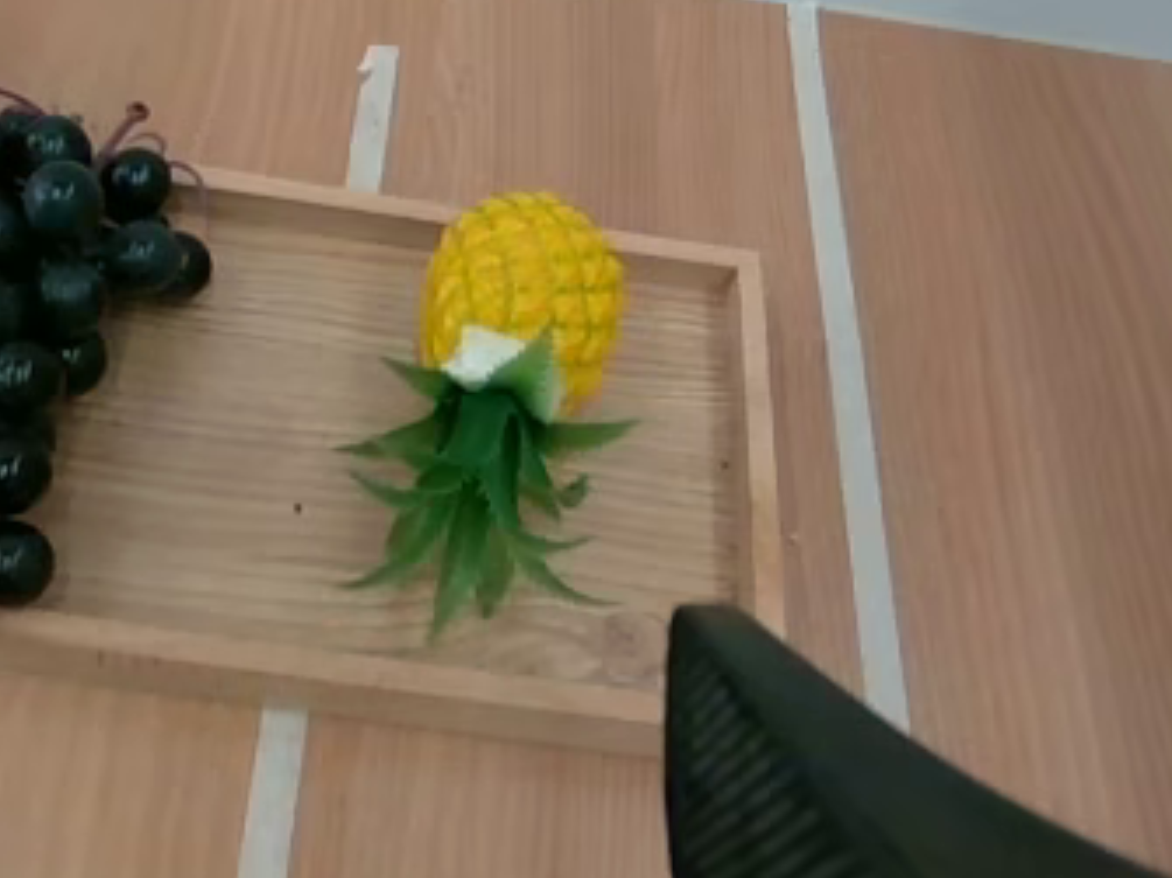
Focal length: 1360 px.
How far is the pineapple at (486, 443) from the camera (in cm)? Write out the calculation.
Actual span ≈ 11.1 cm
Edges: (476, 206), (494, 612)
Apparent span = √((494 - 476)² + (612 - 206)²) = 406 px
Depth = focal length · actual span / apparent span = 1360 · 11.1 / 406 = 37.2 cm
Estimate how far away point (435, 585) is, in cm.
36.9
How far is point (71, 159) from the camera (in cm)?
36.6
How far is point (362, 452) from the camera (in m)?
0.363
